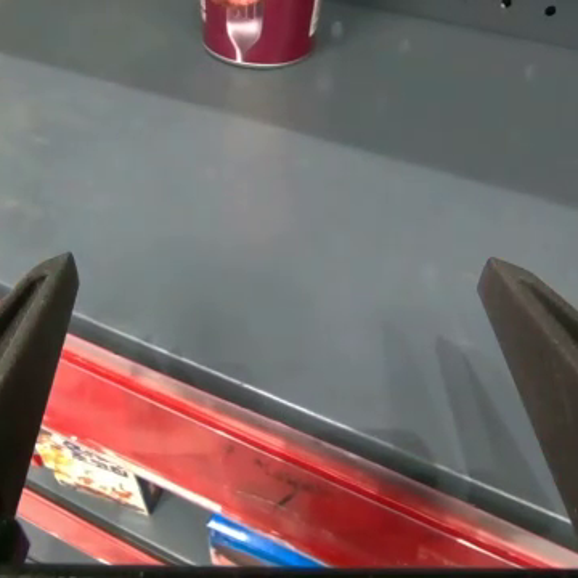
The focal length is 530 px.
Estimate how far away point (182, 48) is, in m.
0.29
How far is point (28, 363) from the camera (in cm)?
9.4
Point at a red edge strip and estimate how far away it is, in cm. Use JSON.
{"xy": [355, 514], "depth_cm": 15.2}
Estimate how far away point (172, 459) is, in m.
0.17
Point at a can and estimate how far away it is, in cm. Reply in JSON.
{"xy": [259, 31], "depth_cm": 26.9}
